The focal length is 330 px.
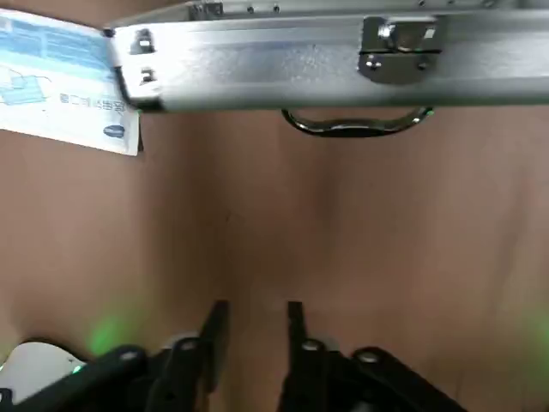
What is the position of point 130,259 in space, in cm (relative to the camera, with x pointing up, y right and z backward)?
(-7.7, -22.7, -52.0)

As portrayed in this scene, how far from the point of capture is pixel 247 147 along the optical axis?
432 mm

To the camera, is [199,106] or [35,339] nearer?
[199,106]

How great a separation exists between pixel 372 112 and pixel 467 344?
1.394 feet

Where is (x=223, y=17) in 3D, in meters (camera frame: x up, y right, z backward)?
(0.151, -0.041, -0.258)

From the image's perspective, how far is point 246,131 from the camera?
1.387ft

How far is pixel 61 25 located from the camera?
0.375m

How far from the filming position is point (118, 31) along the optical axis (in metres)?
0.136

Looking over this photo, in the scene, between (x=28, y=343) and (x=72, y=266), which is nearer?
(x=72, y=266)

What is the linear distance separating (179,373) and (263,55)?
0.396ft

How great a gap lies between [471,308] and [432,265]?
10.8 centimetres

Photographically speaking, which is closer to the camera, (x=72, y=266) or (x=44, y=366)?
(x=72, y=266)

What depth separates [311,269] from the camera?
19.93 inches

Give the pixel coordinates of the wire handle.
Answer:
[356,124]

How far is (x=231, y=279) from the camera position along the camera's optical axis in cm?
52.3

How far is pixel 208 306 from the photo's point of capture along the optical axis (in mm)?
551

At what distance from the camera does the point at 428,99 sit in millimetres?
142

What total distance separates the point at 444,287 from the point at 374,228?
155 millimetres
